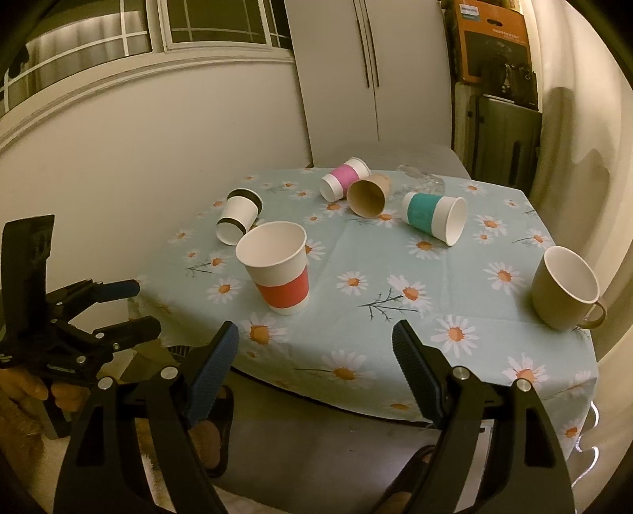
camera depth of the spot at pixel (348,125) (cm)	145
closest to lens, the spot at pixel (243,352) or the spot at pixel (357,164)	spot at pixel (243,352)
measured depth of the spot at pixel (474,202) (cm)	41
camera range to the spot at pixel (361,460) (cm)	43
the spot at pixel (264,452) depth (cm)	47
